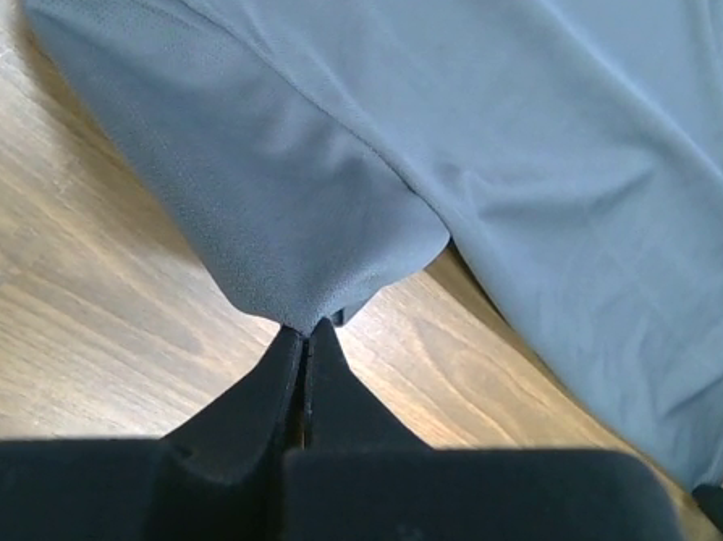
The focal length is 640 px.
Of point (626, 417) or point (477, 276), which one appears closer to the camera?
point (477, 276)

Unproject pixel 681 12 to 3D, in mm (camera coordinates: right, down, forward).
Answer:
(184, -149, 365)

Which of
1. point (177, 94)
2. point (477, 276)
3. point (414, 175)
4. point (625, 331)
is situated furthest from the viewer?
point (625, 331)

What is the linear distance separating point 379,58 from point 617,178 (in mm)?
167

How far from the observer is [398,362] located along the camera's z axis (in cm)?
30.7

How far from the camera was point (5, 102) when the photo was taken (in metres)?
0.198

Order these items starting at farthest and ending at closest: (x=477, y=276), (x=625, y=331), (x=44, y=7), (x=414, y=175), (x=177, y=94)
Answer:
(x=625, y=331), (x=477, y=276), (x=414, y=175), (x=177, y=94), (x=44, y=7)

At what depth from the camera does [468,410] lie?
0.339 metres

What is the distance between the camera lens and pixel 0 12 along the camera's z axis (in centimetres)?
19.2

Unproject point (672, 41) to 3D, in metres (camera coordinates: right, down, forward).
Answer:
(0.179, -0.133, 0.367)

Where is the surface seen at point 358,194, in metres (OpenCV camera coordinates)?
(-0.002, -0.031, 0.262)

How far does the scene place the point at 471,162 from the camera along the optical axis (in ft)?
1.000

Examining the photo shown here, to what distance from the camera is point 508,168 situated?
317 mm

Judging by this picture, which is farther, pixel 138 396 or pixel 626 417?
pixel 626 417

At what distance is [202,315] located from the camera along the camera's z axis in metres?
0.249

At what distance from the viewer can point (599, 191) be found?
35.4cm

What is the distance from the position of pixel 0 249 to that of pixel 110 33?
0.082 meters

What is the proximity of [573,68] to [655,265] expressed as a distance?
5.66 inches

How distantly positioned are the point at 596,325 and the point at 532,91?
5.71 inches

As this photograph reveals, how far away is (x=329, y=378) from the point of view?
0.105 m

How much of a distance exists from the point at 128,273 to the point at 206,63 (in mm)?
83

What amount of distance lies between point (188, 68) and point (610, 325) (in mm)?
285

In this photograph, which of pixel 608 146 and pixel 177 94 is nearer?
pixel 177 94
